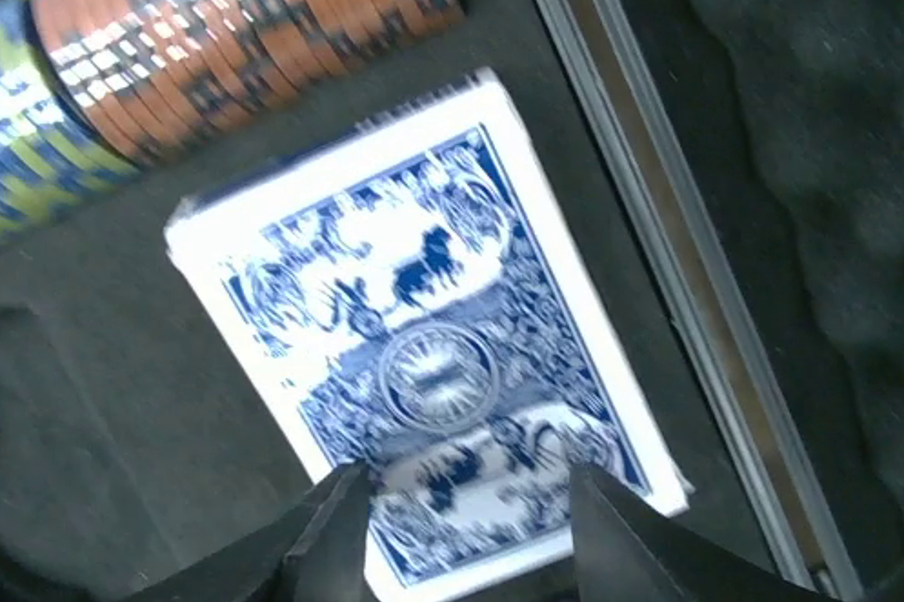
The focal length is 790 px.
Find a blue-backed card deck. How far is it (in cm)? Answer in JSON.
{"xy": [381, 266], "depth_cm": 14.3}
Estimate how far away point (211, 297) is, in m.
0.145
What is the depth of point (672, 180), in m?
0.146
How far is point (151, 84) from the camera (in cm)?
13.5
